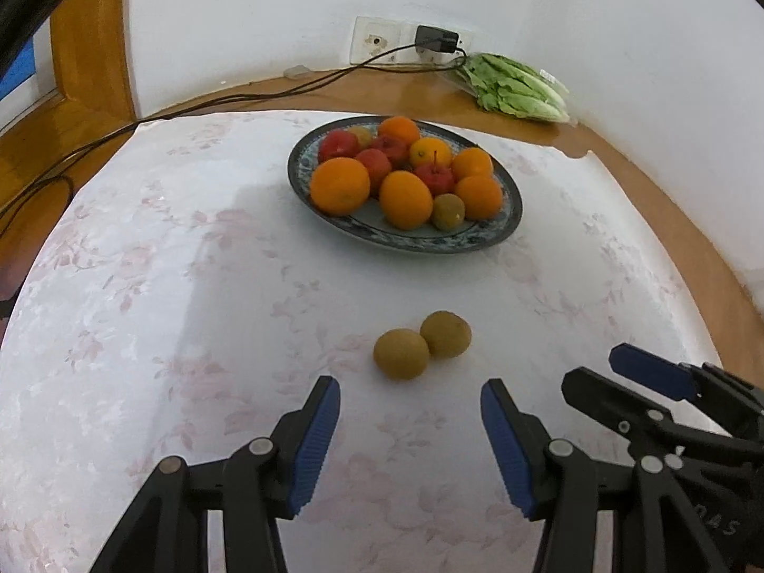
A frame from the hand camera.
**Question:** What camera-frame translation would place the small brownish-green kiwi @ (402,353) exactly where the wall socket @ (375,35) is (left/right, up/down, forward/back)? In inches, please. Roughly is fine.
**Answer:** left by 2; up by 17; forward by 10

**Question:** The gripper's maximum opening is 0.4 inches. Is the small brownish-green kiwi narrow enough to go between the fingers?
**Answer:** no

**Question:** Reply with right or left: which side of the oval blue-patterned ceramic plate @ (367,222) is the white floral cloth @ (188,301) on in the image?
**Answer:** left

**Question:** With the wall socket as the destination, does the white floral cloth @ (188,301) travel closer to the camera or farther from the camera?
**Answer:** farther

